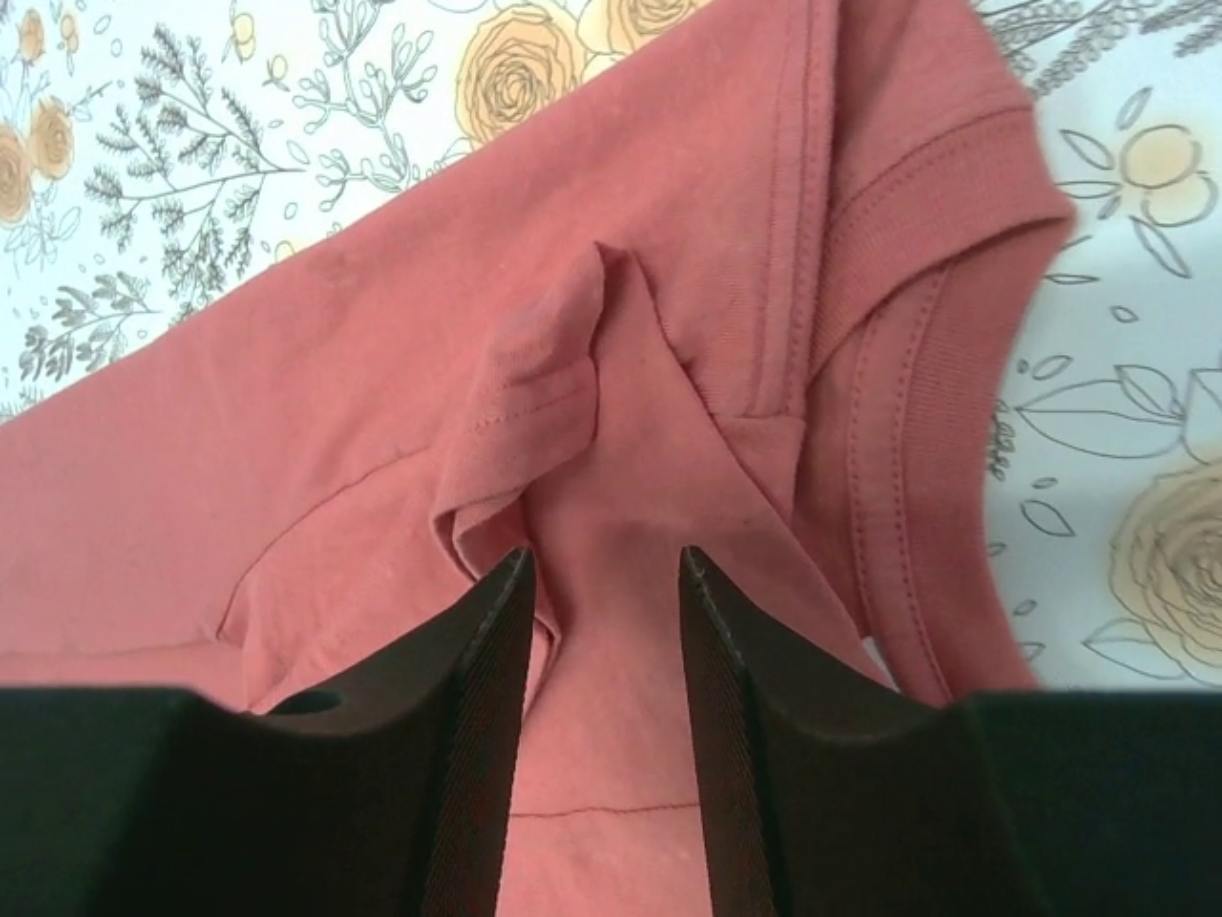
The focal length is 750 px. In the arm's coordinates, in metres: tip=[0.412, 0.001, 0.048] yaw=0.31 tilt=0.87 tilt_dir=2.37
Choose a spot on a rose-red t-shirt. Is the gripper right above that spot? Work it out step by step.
Rose-red t-shirt: at (707, 310)
Going straight down, the gripper lands at: (660, 538)
Offset right in the picture ≈ 0.012 m
Offset up in the picture ≈ 0.050 m
Picture right, in the arm's axes = (cos(yaw), sin(yaw)) = (cos(0.31), sin(0.31)) = (0.952, 0.305)
Picture up, in the arm's axes = (-sin(yaw), cos(yaw)) = (-0.305, 0.952)
Move = offset right × picture right + offset up × picture up = 0.012 × (0.952, 0.305) + 0.050 × (-0.305, 0.952) = (-0.004, 0.051) m
New position = tip + move = (0.412, 0.001) + (-0.004, 0.051) = (0.408, 0.052) m
Distance to move = √((-0.004)² + 0.051²) = 0.051 m
Lined up (within 0.02 m)? 0.051 ≥ 0.02, so no
